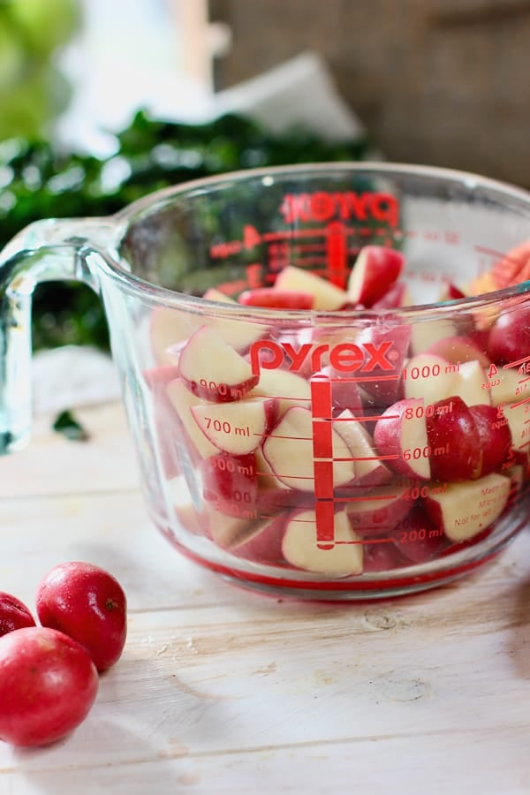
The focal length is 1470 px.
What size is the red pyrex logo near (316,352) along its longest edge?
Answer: 1.7 inches
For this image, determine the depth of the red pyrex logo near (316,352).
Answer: 18.1 inches
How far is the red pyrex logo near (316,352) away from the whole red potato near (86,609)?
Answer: 4.3 inches
